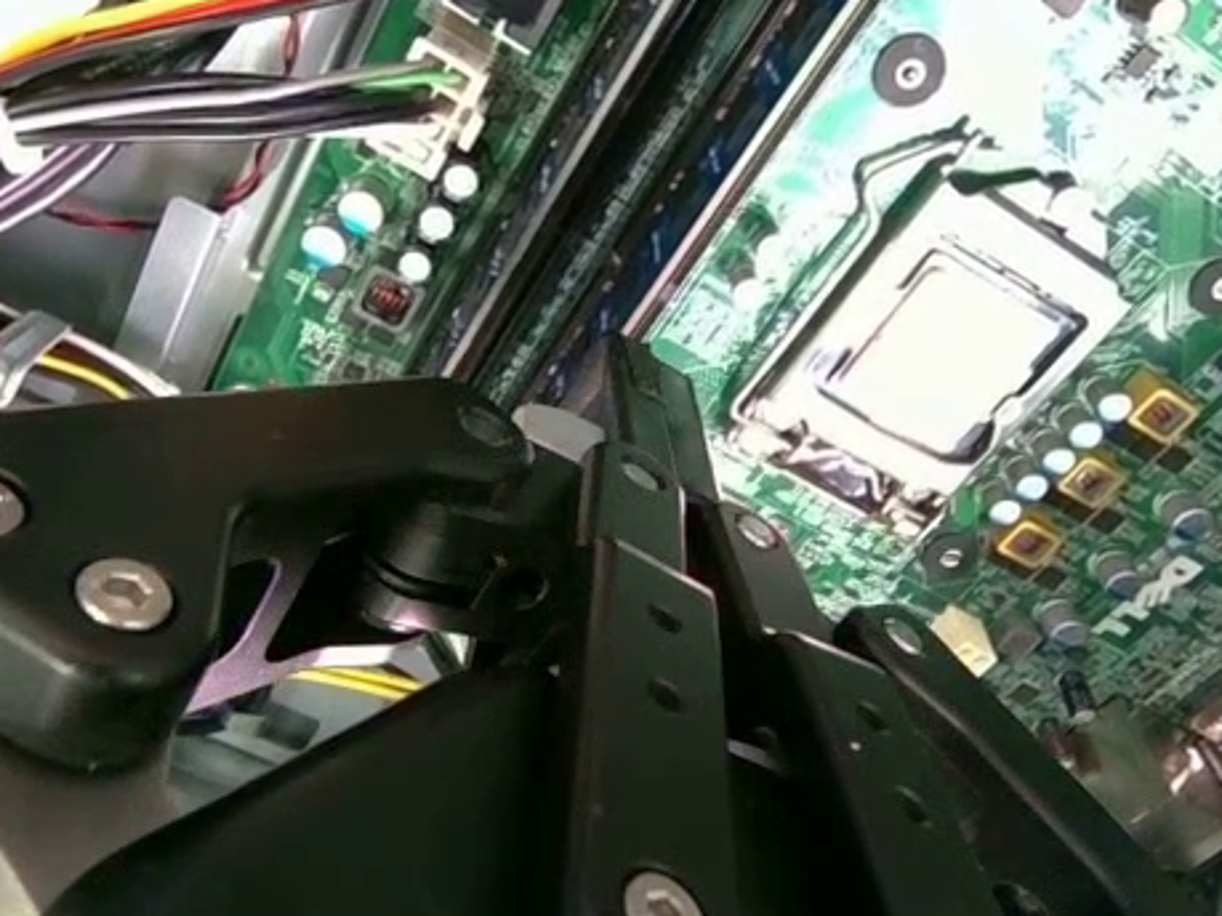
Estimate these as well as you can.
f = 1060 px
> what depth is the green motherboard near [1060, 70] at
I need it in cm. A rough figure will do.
17
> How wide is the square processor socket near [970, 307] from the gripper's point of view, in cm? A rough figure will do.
7
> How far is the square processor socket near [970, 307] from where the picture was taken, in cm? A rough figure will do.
19
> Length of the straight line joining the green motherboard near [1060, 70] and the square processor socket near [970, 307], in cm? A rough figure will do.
4
